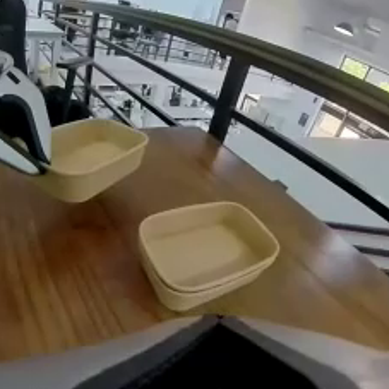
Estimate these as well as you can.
Q1. Estimate depth: the point at [187, 295]. In metres, please. Round it.
A1. 0.28

Q2. Estimate how far from the lens the held container at [89, 156] is. In metres, please. Round it.
A2. 0.41

Q3. Range to the point at [156, 300], in metres? Round it.
A3. 0.30

Q4. In this picture, how far from the camera is the point at [318, 232], in metres? Round it.
A4. 0.49

